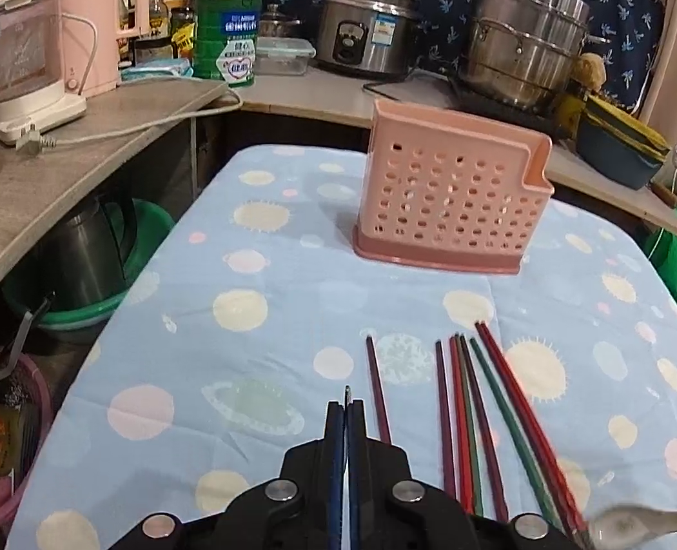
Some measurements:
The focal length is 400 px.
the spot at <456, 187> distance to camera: 13 in
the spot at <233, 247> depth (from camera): 15 in
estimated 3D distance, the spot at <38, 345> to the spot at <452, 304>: 26 in
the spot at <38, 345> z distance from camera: 21 in
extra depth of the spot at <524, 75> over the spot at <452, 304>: 14 in
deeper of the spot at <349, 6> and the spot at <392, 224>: The spot at <349, 6>
